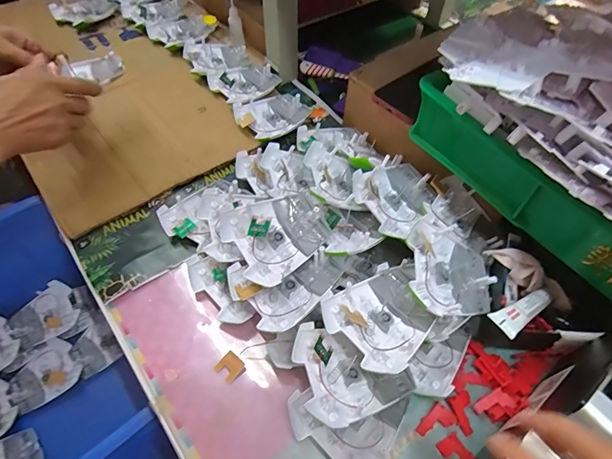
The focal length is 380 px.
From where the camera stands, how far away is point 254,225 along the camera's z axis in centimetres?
42.6

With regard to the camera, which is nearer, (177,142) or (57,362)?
(177,142)

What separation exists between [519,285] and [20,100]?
57.3 cm

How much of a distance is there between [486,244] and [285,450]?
322 mm

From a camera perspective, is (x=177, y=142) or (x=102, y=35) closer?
(x=177, y=142)

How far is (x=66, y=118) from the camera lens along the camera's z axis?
1.504 ft

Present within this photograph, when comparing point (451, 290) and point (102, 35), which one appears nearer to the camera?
point (451, 290)

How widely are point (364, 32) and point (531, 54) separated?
0.557m

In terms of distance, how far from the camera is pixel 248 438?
0.367 meters

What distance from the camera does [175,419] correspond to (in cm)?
37.6

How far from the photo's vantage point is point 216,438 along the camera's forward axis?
1.203 feet

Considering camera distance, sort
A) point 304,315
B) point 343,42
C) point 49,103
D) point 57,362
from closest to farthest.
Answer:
1. point 304,315
2. point 49,103
3. point 57,362
4. point 343,42

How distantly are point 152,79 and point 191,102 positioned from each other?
4.14 inches

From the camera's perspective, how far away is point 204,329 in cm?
42.7

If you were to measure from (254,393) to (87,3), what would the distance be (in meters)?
0.859

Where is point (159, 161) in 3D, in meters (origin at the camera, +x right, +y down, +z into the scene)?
(-0.213, -0.100, 0.572)

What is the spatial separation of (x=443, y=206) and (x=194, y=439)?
37.1 centimetres

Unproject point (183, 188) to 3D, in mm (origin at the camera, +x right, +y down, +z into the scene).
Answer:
(-171, -57, 545)

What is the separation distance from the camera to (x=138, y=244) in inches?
19.44

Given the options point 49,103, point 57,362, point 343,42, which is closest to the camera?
point 49,103

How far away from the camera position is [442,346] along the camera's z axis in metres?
0.404

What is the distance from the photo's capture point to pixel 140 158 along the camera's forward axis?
57.0 cm

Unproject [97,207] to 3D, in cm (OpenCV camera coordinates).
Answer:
(-27.8, -2.9, 52.9)
